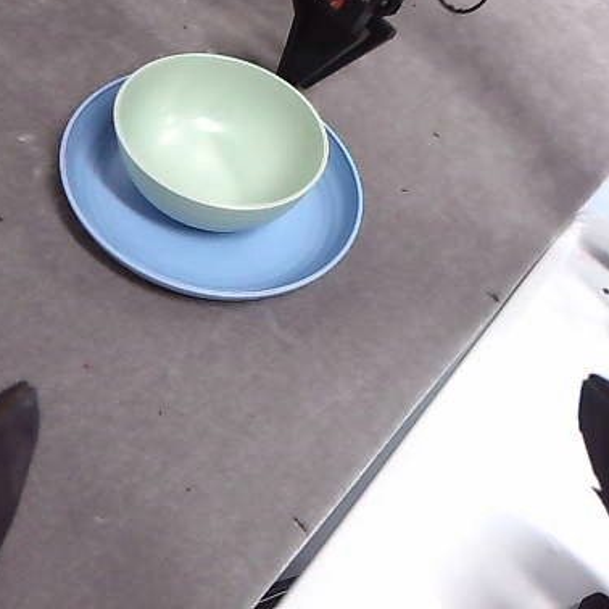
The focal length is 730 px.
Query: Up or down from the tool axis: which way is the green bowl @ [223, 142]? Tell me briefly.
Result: You'd move down.
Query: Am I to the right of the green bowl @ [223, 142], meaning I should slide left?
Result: yes
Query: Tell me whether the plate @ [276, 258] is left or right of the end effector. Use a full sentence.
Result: Relative to the gripper, the plate @ [276, 258] is on the left.
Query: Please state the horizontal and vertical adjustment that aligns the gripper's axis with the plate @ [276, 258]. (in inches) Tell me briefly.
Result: It's 1.0 in to the left and 4.6 in down.
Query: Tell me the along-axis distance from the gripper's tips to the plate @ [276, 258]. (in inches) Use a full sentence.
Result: Along the tool axis, the plate @ [276, 258] sits beyond the tool tip by 13.1 in.
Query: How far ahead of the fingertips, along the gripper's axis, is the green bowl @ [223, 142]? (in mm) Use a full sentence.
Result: Along where the gripper points, the separation between its tips and the green bowl @ [223, 142] is 403 mm.
